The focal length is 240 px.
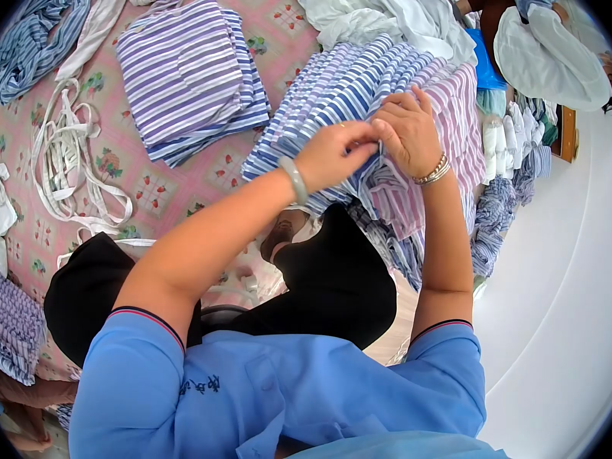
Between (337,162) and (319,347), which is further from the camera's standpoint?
(337,162)

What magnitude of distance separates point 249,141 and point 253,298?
440 millimetres

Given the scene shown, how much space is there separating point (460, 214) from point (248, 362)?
32.8 cm

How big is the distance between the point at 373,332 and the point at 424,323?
0.293ft

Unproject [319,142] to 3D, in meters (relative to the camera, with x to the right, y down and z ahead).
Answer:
(0.016, -0.105, 0.270)

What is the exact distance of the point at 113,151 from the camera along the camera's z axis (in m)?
0.395

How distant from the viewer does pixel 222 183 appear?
55.9cm

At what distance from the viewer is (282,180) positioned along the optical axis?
269 mm

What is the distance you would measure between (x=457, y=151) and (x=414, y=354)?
1.161 ft

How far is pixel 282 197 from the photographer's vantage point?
272mm

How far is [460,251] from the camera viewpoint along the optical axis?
0.906ft

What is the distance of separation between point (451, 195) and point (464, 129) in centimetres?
18.0

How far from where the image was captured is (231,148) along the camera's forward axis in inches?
20.96

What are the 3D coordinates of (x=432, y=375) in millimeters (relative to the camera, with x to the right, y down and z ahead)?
(136, 154, 187)

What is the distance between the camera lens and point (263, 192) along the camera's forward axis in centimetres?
26.2

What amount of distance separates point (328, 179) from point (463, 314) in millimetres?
280

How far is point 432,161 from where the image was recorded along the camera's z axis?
0.863 feet

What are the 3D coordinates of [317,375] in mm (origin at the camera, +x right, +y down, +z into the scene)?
(11, 140, 193)

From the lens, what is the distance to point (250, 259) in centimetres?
69.5
